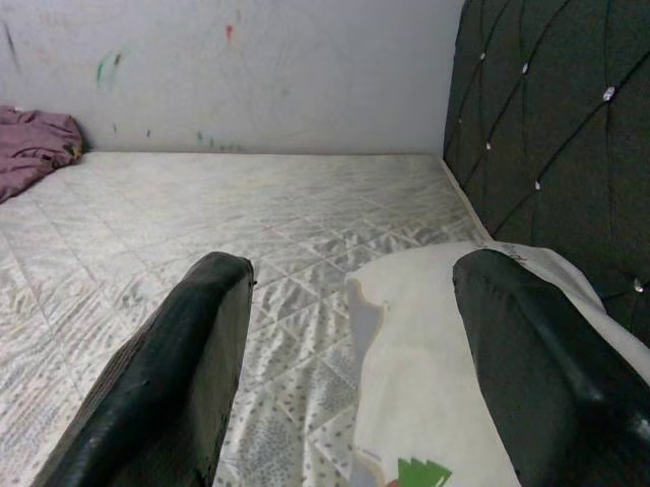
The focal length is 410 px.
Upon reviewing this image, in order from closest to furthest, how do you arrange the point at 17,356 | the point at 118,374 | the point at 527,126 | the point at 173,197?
the point at 118,374, the point at 17,356, the point at 527,126, the point at 173,197

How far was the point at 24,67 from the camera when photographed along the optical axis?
1367 millimetres

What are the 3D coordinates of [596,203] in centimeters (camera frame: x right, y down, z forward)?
(35.1, -4.5, 53.3)

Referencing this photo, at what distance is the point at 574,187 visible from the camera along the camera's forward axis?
1.915ft

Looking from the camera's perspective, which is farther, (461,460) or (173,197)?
(173,197)

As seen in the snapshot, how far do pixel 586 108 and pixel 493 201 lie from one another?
0.347 meters

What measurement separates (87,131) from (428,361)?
149.3 cm

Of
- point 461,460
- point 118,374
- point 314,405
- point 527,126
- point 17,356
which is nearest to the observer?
point 118,374

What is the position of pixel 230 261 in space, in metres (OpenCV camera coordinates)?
(-0.022, 0.005, 0.096)

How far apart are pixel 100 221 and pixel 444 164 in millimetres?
975

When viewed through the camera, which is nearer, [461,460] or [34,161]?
[461,460]

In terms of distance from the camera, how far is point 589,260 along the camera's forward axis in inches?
21.44

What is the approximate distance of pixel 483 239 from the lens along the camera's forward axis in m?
0.895

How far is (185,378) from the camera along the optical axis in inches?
2.41

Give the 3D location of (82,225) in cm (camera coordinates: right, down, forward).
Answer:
(-57.8, -3.0, 98.0)

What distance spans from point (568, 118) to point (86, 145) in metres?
1.484

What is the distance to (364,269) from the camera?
66.3 cm

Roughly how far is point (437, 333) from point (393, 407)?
0.299 ft

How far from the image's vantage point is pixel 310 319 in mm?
692

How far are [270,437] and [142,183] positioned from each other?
0.935 meters

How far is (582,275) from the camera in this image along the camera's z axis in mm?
541

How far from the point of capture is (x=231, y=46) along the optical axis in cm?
128.3

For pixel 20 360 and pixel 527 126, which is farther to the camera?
pixel 527 126
